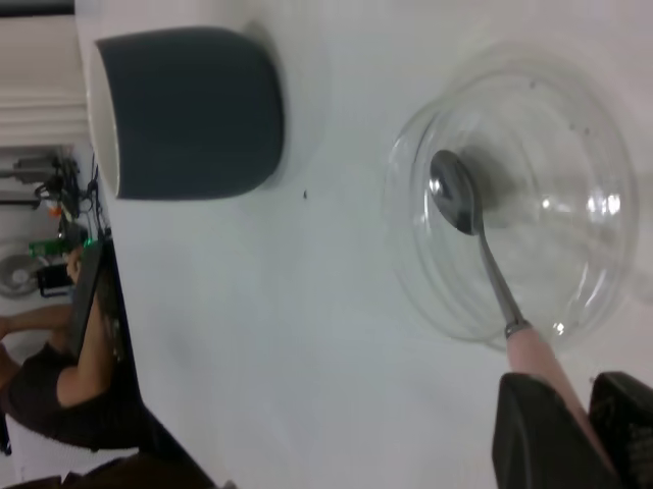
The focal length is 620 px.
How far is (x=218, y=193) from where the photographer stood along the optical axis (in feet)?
1.146

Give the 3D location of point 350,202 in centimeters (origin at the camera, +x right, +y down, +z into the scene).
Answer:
(1.4, -2.3, 29.4)

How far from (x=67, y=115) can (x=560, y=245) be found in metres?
0.878

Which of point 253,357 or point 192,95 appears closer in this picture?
point 192,95

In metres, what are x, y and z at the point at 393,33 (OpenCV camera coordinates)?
(0.028, -0.085, 0.243)

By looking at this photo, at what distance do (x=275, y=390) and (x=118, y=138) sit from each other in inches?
8.26

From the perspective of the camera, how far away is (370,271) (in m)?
0.288

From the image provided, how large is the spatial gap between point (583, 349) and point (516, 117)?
0.074 m

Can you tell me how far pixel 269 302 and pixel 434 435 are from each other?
17.0 cm

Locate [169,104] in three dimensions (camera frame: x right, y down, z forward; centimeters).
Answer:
(-7.3, -7.1, 30.3)

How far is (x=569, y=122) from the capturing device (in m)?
0.178

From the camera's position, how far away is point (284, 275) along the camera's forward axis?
1.246 ft

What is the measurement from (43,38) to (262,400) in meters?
0.707

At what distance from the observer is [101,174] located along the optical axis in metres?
0.355

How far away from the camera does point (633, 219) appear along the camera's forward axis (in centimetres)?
16.6

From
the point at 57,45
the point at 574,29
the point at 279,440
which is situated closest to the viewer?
the point at 574,29

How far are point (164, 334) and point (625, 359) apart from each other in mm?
605

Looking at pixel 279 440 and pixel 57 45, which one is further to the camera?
pixel 57 45

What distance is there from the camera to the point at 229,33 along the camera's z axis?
0.344 meters

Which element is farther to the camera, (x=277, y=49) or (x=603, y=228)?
(x=277, y=49)

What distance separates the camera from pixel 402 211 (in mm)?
257

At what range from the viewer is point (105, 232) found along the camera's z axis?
145.0 cm

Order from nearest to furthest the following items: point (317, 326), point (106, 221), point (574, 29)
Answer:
point (574, 29) < point (317, 326) < point (106, 221)
